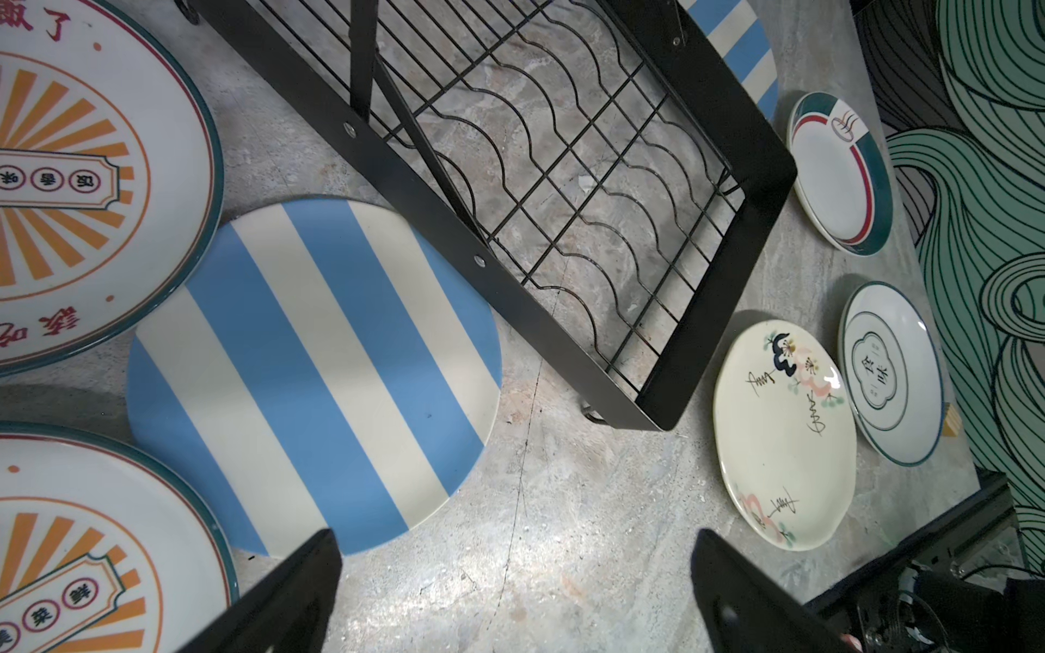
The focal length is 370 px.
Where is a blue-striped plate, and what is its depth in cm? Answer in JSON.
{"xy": [313, 377], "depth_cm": 22.1}
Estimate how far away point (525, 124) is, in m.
0.288
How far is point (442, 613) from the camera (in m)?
0.232
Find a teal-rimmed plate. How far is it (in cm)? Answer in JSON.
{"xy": [843, 189], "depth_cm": 47.6}
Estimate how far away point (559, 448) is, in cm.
27.8
